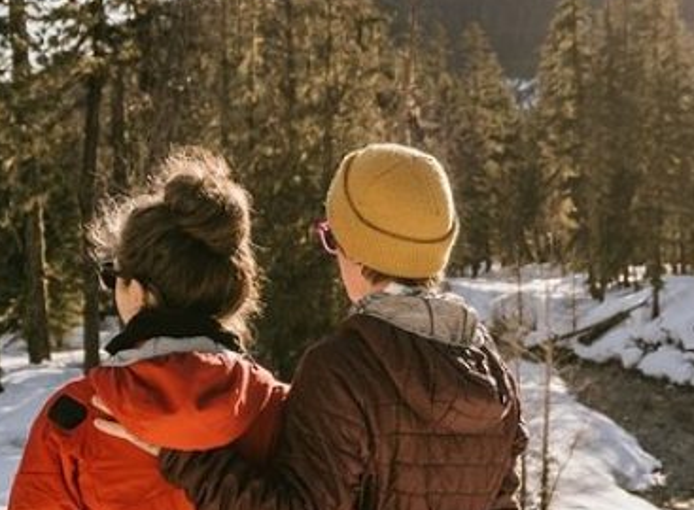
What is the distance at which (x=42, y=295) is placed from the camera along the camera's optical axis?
85.1 feet

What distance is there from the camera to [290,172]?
19.3m

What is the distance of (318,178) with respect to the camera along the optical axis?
19.4 m

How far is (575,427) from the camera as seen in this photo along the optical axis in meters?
23.0

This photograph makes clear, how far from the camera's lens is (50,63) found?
20.9 m

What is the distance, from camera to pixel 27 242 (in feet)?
83.8

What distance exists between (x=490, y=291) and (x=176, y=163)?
4159cm

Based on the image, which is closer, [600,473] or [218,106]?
[600,473]

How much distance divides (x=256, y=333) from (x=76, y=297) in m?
14.2

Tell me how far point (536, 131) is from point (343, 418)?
176 feet

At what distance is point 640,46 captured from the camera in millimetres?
44684

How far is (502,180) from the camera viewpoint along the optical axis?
2175 inches

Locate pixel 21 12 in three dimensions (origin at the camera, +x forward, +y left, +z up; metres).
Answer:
(23.27, 6.84, 5.11)

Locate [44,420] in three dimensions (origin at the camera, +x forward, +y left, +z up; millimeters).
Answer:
(2662, 708, -385)

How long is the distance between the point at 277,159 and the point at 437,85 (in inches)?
1320

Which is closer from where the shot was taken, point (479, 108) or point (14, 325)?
point (14, 325)

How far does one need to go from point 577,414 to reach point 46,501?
877 inches

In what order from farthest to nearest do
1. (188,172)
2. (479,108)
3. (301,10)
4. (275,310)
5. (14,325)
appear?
(479,108)
(14,325)
(301,10)
(275,310)
(188,172)

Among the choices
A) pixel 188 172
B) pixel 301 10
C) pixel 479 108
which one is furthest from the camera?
pixel 479 108

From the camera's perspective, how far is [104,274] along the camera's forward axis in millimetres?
2810

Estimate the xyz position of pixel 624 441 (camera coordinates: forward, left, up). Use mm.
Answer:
(22967, -5726, -3826)

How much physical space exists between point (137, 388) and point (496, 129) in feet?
174

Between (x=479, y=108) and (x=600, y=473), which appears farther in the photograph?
(x=479, y=108)
